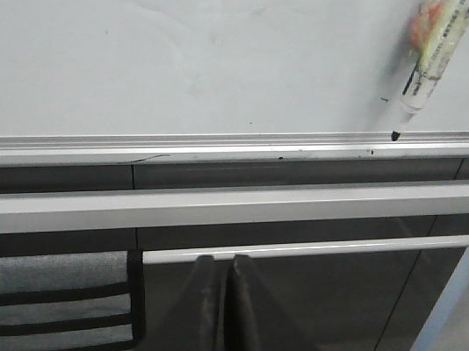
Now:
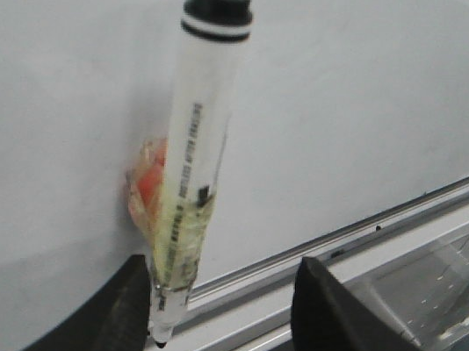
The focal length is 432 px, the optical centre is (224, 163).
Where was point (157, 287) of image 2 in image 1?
[417, 76]
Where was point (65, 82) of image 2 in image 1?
out of view
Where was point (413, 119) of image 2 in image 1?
out of view
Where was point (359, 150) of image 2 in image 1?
out of view
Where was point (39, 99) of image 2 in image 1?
out of view
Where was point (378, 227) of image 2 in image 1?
out of view
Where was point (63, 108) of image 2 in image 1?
out of view
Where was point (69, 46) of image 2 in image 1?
out of view
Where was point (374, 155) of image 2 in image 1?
out of view
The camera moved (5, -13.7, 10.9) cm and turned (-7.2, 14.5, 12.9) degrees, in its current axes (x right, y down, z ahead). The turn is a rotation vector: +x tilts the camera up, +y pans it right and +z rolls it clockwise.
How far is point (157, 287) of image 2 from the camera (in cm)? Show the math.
Match in image 1: (417, 76)
Lens distortion: small
Corrected for the turn = (417, 76) rotated by (7.2, -14.5, -12.9) degrees = (274, -2)
Parallax in y = -2 - 287 = -289 px
Pixels from centre = -2 - 163 = -165 px
Depth = (focal length * move down - pixels from centre * move ahead) / parallax = (432 * (-13.7) - (-165) * 10.9) / (-289) = (-5918.4 - (-1798.5)) / (-289) = -4119.9 / (-289) = 14.3 cm
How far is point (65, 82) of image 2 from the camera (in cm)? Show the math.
Match in image 1: out of view, so can't triangulate
Estimated depth ~ 10.7 cm
